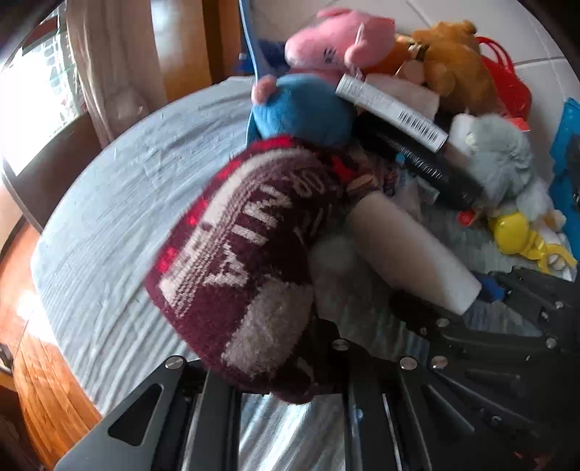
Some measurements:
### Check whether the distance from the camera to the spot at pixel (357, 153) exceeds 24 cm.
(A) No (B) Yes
A

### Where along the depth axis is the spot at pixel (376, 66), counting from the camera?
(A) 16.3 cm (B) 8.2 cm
A

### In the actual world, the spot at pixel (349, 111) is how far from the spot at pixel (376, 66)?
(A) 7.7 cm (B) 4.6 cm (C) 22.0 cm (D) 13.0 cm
A

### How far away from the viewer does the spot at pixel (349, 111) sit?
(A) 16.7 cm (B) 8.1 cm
A

